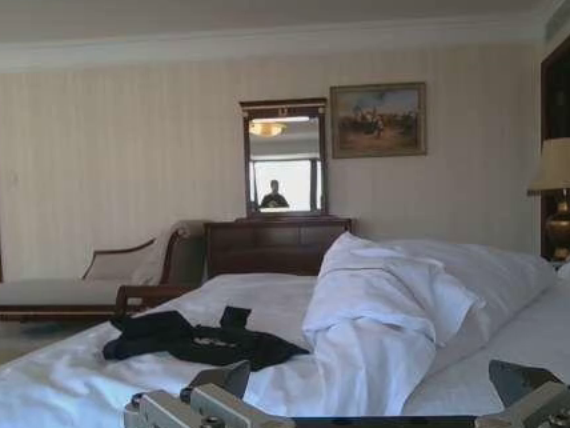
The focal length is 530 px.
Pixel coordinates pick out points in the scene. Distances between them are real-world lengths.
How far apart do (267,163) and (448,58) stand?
1730 millimetres

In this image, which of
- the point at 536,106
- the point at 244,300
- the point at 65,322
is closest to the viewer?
the point at 244,300

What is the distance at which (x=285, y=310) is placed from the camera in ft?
5.482

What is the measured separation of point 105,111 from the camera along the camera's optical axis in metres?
4.830

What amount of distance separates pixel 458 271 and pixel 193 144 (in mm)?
3593

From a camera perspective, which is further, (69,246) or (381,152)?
(69,246)

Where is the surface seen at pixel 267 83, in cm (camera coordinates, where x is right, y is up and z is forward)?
(-14.1, 109.8, 456.3)

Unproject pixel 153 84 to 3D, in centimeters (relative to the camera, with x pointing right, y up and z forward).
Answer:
(-111.5, 110.5, 474.7)

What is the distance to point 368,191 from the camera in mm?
4408

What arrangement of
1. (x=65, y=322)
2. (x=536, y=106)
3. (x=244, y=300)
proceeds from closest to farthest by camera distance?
(x=244, y=300), (x=536, y=106), (x=65, y=322)

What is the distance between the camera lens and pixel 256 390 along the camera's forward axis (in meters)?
0.920

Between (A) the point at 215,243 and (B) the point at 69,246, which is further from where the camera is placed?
(B) the point at 69,246

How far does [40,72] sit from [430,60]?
11.114ft

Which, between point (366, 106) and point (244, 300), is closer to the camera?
point (244, 300)

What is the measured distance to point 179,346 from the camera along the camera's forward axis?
3.814 ft

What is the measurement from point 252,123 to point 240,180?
0.494 meters

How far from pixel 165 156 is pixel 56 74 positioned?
121.5 centimetres

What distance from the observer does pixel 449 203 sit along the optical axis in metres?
4.279

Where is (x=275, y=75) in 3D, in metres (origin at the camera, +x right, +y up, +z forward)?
(-0.074, 1.163, 4.550)

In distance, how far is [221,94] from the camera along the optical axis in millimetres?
4638

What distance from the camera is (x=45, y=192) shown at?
4.939m

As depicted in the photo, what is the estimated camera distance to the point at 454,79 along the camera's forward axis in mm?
4267

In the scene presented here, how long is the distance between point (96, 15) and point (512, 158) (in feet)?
11.250
